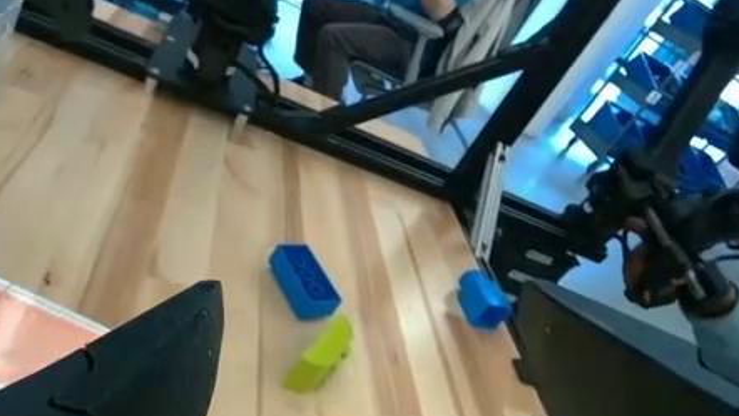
[INFO] which farther point [188, 74] vs point [341, 304]: Point [188, 74].
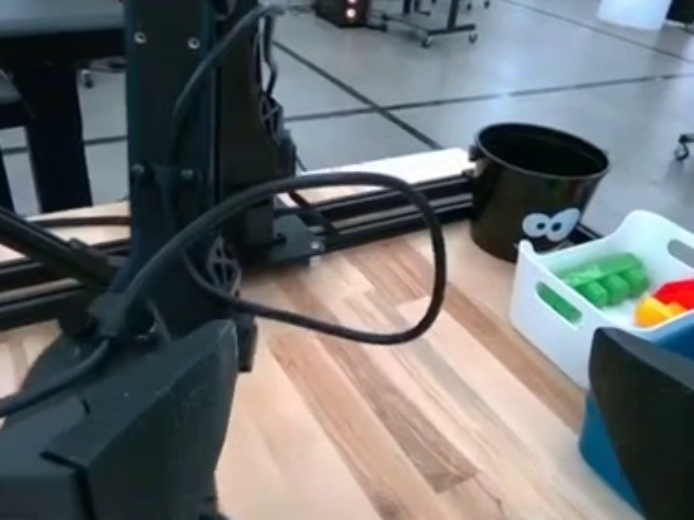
[INFO] which farther point [159, 187] vs point [79, 369]: Point [159, 187].
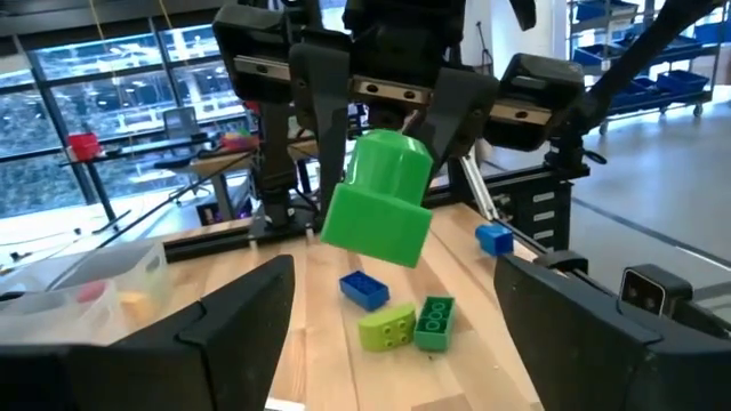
[INFO] which farther point [700, 226] vs point [652, 163]: Point [652, 163].
